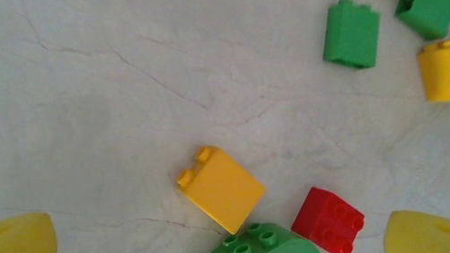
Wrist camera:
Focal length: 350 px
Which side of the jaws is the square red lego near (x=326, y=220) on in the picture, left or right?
Right
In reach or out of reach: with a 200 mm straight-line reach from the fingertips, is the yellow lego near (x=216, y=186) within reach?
Yes
